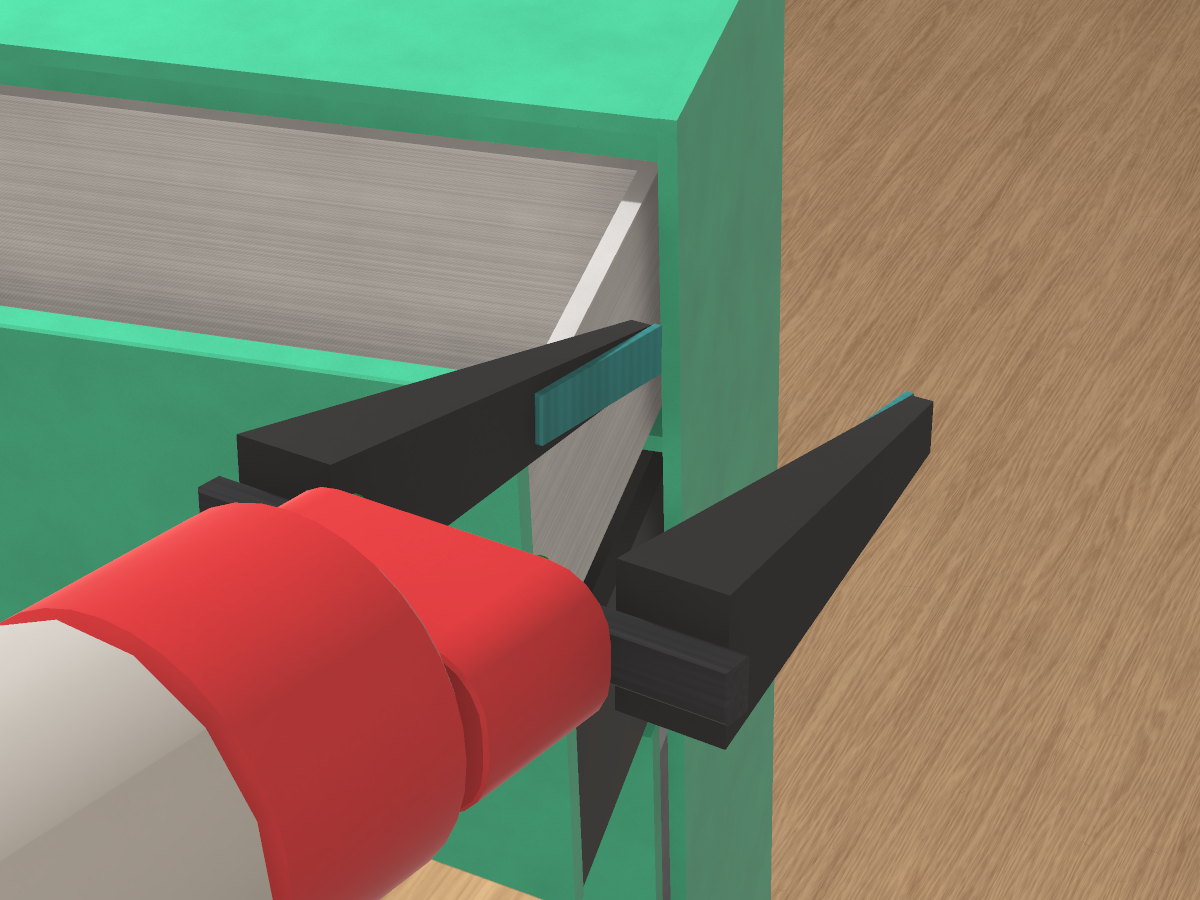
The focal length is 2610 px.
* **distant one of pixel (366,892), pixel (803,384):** pixel (803,384)
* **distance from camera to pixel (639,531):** 107.3 centimeters
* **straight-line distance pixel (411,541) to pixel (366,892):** 5.8 centimeters
